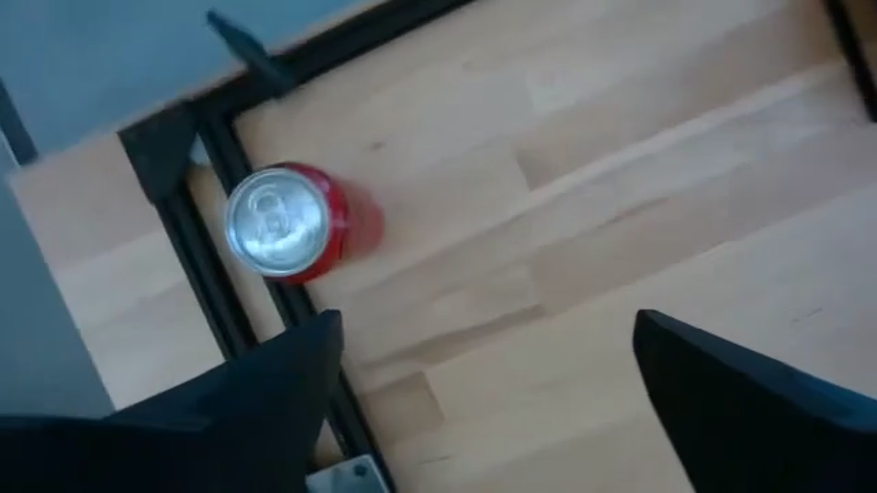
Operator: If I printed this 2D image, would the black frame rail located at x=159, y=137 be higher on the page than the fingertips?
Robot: yes
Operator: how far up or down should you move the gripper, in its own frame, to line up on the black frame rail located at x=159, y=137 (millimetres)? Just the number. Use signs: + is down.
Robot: -23
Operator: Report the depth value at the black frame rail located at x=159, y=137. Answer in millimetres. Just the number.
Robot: 330
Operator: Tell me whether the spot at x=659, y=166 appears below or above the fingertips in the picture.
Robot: above
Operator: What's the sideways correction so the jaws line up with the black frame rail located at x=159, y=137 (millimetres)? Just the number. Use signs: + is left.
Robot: 223
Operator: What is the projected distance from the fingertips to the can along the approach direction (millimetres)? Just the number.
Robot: 119
